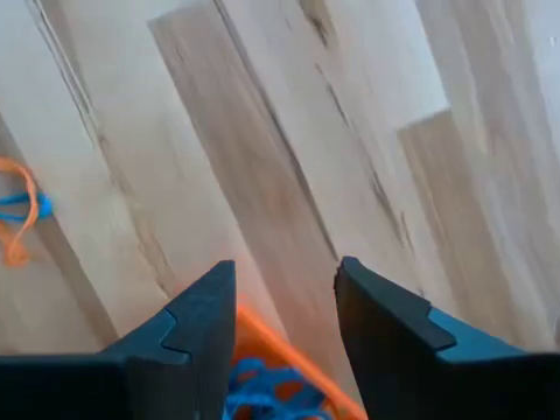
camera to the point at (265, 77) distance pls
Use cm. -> 19.7 cm
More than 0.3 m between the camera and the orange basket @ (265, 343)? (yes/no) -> no
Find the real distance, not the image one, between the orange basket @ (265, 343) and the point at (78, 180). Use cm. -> 13.6 cm
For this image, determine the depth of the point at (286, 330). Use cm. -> 21.9 cm
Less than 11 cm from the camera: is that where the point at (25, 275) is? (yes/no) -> no
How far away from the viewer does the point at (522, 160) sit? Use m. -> 0.221 m
